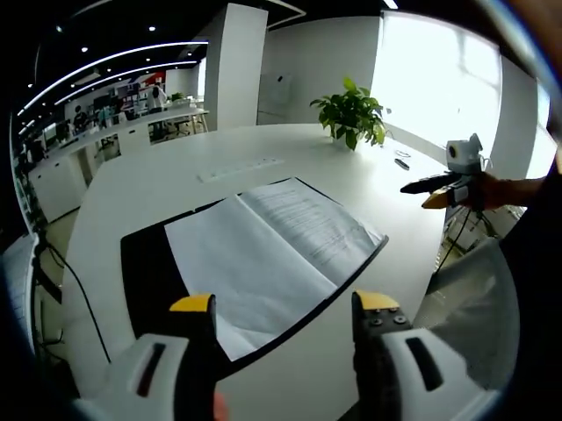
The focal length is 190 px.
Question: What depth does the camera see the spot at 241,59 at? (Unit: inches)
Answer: I'd estimate 80.3 in.

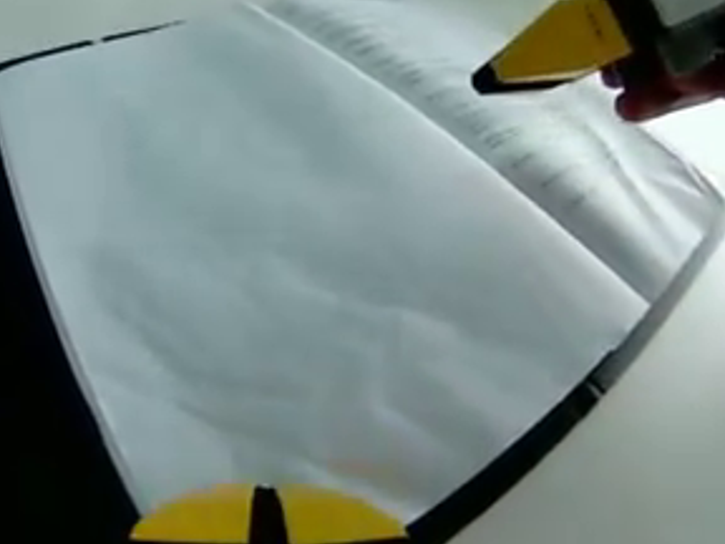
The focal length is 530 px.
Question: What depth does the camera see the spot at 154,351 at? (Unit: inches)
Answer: I'd estimate 5.7 in.

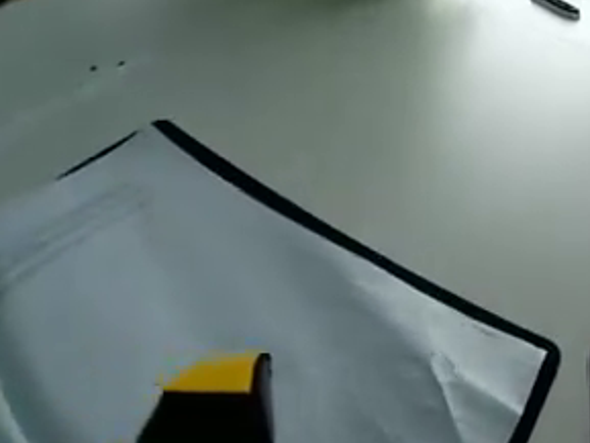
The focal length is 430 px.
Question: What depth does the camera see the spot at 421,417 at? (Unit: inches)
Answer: I'd estimate 6.0 in.

